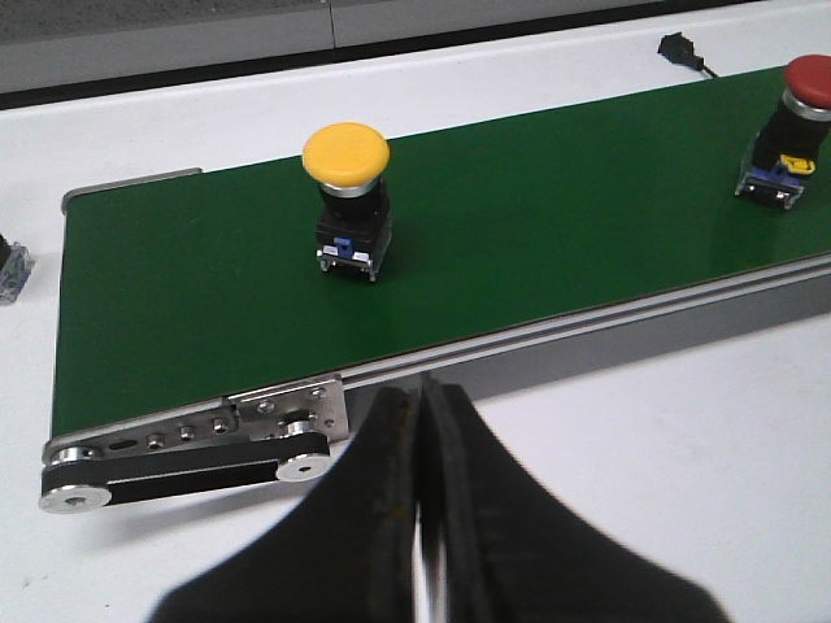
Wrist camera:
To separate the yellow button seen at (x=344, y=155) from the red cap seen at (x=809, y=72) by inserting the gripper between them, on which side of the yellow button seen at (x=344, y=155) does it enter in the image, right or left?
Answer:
right
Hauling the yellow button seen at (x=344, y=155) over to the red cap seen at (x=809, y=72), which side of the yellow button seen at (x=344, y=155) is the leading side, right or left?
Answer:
right
